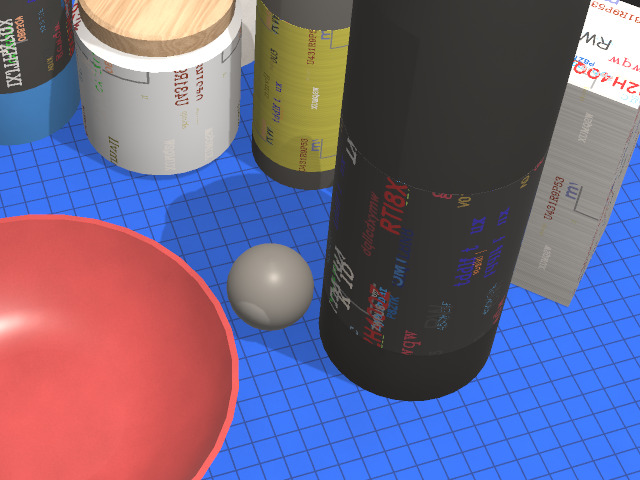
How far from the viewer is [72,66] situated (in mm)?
746

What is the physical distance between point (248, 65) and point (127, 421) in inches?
9.74

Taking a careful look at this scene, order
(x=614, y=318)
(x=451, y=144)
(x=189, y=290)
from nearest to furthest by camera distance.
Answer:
(x=451, y=144)
(x=189, y=290)
(x=614, y=318)

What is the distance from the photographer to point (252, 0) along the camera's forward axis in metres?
0.766

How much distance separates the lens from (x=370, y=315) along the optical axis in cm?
62.4

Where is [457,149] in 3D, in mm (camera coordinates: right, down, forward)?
(52, -34, 525)

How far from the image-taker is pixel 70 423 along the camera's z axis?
64.4 centimetres

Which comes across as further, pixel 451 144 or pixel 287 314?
pixel 287 314

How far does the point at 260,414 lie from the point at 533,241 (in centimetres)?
15.9

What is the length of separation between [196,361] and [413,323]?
10.6 cm

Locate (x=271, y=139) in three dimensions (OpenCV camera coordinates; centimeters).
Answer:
(-2.5, -5.3, 72.6)

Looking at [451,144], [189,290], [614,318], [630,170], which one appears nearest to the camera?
[451,144]

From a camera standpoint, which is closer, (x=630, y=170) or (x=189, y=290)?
(x=189, y=290)

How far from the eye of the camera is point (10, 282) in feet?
2.209

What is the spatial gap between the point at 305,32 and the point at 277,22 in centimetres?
1.5

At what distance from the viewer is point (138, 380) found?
2.165 feet

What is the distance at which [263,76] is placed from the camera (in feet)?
2.292

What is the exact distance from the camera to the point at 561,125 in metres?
0.620

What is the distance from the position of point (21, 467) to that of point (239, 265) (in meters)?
0.138

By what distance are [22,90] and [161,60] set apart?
91 mm

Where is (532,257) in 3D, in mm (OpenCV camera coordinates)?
(106, 9, 693)

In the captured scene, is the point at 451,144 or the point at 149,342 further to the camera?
the point at 149,342

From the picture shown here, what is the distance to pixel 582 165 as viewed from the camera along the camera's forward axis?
63.1 centimetres
